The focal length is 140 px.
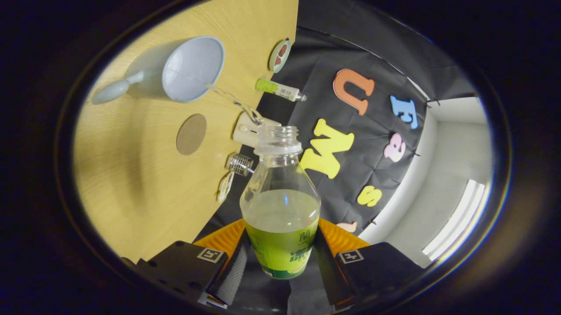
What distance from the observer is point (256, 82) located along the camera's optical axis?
498mm

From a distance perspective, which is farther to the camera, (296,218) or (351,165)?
(351,165)

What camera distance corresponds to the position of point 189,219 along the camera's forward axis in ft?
1.337

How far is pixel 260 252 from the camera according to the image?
0.093 meters

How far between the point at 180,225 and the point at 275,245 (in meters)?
0.486

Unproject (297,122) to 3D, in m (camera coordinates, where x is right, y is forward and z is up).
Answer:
(0.071, 0.757, 0.243)

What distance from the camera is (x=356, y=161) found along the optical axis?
0.863 m

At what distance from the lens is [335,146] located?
827mm

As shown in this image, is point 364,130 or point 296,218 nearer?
point 296,218

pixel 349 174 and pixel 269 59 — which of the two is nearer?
pixel 269 59

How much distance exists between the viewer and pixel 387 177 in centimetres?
92.6

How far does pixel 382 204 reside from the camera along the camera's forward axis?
100.6cm

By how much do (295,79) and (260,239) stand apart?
825 millimetres

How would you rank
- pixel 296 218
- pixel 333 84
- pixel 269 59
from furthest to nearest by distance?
pixel 333 84, pixel 269 59, pixel 296 218

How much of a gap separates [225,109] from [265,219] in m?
0.448

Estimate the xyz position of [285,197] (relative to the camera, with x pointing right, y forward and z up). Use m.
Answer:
(0.000, 0.085, -0.027)

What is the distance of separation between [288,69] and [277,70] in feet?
0.358

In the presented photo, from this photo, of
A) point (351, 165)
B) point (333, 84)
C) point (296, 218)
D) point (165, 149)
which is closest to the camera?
point (296, 218)

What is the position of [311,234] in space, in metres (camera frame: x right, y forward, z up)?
(0.021, 0.091, -0.064)

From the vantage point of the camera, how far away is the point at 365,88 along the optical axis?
2.275 ft

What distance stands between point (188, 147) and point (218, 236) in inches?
12.56

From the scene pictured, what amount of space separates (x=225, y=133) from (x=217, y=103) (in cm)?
16.4

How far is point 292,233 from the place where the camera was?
78 millimetres
